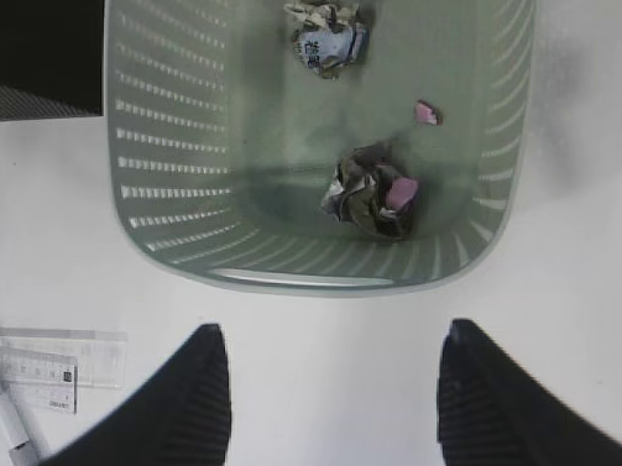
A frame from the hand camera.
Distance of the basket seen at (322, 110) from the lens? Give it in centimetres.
30.3 cm.
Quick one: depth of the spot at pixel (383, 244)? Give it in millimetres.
285 mm.
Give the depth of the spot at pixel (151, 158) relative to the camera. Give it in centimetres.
25.5 cm.
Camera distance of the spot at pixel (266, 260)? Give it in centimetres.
25.4 cm.
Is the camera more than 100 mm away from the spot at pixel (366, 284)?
Yes.
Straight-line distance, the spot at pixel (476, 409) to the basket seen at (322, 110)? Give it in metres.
0.227 m.
